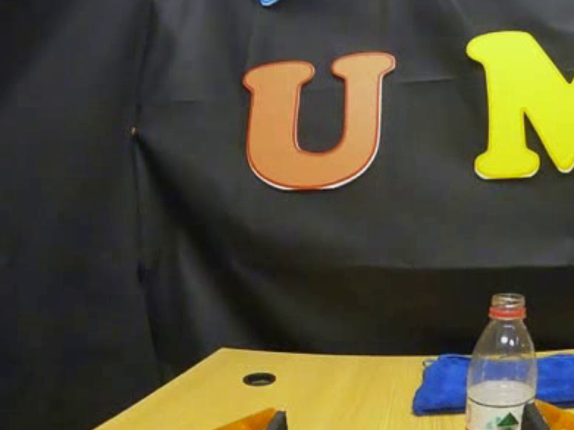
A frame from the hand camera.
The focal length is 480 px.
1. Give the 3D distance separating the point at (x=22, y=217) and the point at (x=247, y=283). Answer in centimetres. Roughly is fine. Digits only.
43
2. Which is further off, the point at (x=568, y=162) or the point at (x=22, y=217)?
point at (x=22, y=217)
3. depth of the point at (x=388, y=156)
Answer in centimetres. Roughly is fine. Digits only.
72
